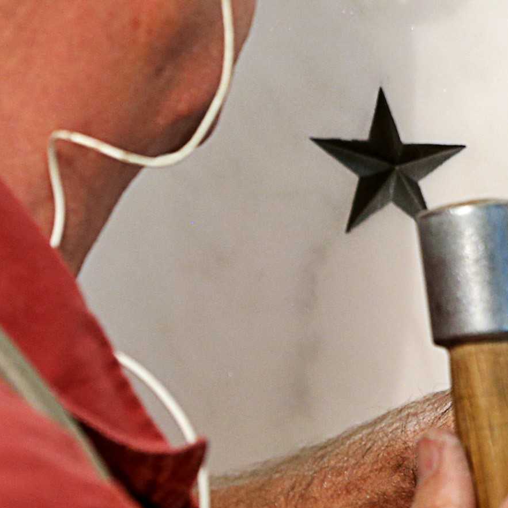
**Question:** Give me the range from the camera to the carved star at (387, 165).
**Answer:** About 72 cm

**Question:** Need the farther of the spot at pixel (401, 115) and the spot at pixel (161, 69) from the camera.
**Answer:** The spot at pixel (401, 115)

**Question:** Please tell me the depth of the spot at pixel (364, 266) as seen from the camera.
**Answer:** About 72 cm

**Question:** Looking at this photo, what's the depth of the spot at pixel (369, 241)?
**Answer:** About 72 cm

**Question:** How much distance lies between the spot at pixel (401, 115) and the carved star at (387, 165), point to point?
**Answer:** About 2 cm

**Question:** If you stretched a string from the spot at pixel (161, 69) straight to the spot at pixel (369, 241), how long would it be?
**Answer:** About 17 cm

